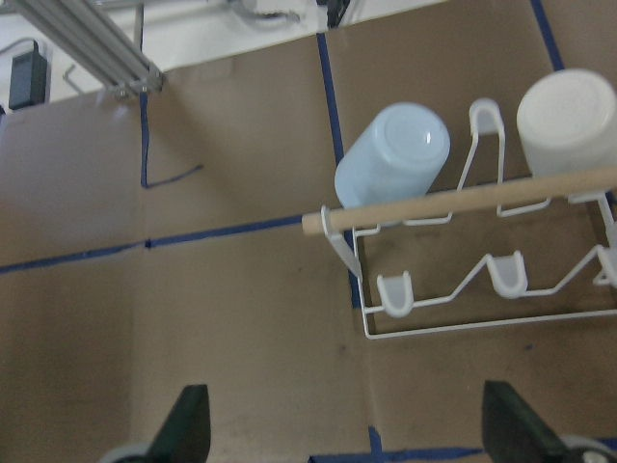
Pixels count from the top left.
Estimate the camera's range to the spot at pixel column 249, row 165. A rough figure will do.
52 cm
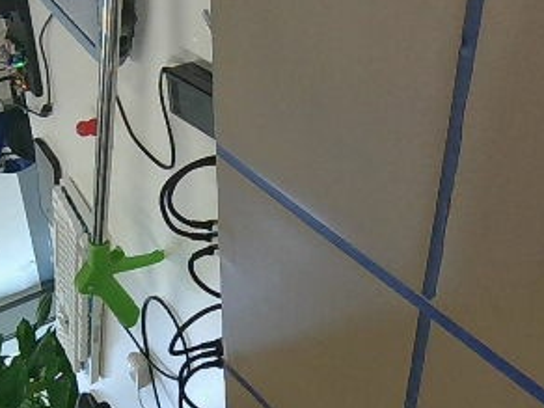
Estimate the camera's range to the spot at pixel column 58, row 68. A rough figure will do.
115 cm
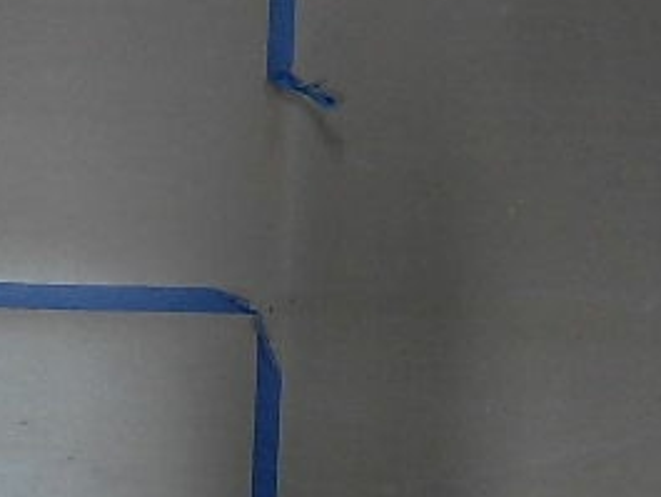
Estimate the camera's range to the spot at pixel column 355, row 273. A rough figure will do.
46 cm
